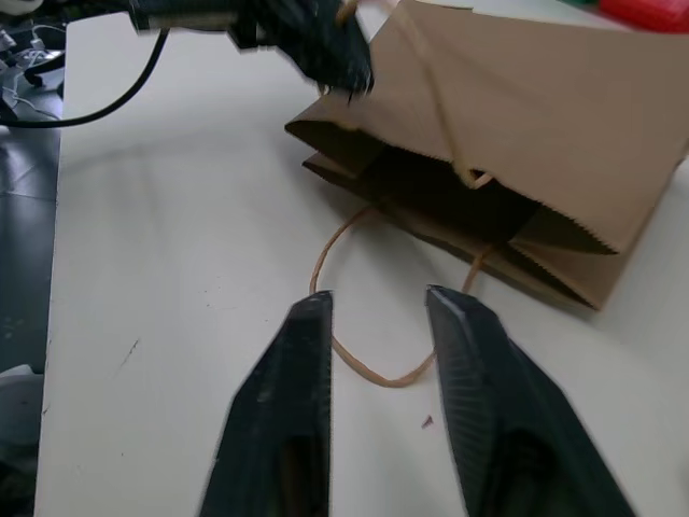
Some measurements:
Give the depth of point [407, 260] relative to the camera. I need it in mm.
Close to 242 millimeters.

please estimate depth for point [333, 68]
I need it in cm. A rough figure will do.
About 18 centimeters.

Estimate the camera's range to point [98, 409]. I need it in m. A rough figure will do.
It's roughly 0.19 meters from the lens.

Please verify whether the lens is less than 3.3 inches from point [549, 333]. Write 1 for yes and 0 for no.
0

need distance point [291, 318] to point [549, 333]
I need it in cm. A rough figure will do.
approx 17 centimeters

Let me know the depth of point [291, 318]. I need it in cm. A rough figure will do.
Its depth is about 8 centimeters.

